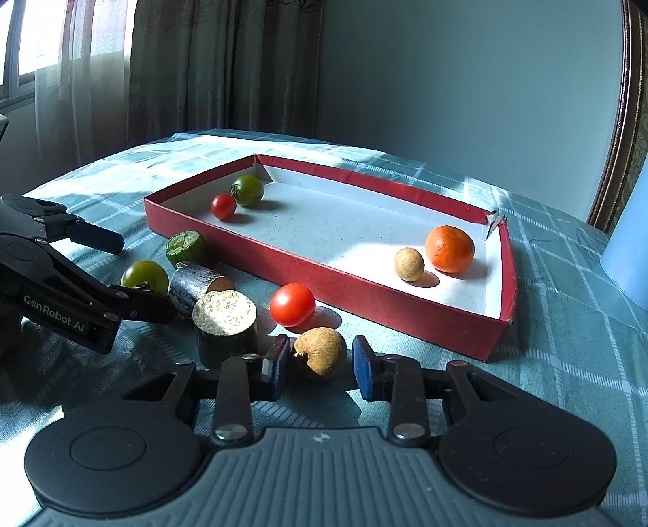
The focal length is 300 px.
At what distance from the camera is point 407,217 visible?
32.7 centimetres

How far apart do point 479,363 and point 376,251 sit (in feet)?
0.44

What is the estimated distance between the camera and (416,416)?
62 millimetres

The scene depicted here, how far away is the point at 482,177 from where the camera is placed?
945 millimetres

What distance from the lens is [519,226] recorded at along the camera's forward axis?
363 mm

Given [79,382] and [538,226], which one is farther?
[538,226]

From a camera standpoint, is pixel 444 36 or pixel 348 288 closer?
pixel 348 288

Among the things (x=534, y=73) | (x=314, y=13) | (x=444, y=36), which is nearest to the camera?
(x=534, y=73)

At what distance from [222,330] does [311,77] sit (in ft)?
4.52

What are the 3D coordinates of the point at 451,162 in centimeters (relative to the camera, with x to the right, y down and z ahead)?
(48.6, -39.5, 100.1)

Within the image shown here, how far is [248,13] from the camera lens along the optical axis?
0.77 meters

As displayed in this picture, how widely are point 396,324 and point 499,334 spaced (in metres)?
0.07

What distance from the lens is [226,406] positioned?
6.5cm

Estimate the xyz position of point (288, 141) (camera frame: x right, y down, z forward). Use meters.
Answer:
(-0.069, -0.282, 0.624)

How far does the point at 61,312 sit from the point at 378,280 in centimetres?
20.9

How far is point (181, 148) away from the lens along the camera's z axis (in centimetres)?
53.4

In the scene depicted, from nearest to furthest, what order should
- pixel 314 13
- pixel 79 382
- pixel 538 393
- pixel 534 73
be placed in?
pixel 79 382 → pixel 538 393 → pixel 534 73 → pixel 314 13

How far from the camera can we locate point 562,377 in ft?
0.50

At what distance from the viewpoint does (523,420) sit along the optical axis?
2.02 inches

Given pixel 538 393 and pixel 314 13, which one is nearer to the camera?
pixel 538 393

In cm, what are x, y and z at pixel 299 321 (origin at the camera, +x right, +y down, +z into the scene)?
(-1.2, 3.1, 18.0)

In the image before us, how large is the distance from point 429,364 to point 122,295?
0.18m

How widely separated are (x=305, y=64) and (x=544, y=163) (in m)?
1.06
